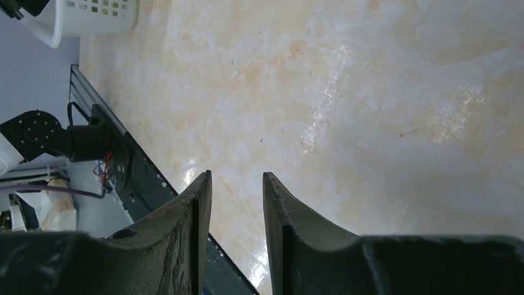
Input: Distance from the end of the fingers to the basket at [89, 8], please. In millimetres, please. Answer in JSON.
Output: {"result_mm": 325}
